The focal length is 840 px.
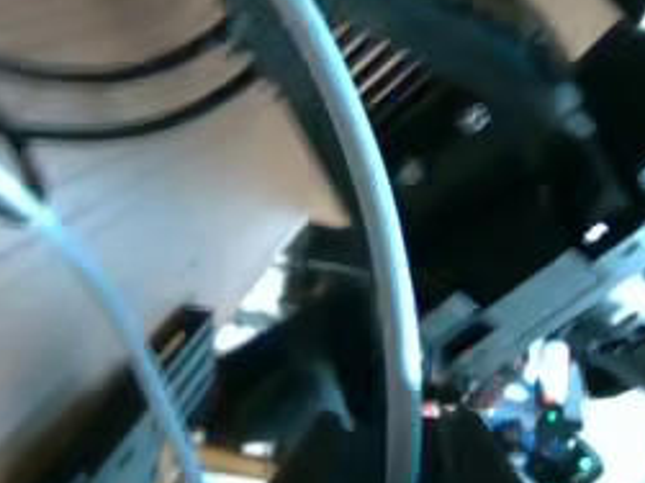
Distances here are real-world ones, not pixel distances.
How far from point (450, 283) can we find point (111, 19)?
0.284 m

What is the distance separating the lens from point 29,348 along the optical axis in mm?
423

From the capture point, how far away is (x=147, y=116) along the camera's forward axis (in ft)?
1.586

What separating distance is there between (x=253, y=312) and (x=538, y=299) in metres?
0.588

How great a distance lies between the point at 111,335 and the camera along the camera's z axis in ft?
1.669

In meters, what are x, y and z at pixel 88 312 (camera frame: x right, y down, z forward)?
(-0.126, 0.037, 0.473)

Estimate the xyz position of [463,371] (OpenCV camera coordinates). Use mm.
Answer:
(35, 31, 205)

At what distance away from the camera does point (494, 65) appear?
0.188 metres

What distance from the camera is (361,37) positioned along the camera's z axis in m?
0.189

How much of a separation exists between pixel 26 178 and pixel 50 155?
0.018 metres

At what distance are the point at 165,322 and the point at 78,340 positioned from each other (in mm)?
120

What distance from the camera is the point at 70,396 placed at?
18.75 inches

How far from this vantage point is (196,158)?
0.572m

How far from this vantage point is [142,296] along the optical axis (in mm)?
539

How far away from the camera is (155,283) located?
553 millimetres

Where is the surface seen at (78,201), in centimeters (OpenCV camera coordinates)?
(-12.2, -2.1, 43.4)

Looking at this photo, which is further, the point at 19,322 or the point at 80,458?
the point at 80,458

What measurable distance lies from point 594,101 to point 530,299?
2.14 inches

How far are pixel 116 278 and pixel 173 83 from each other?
0.395 ft
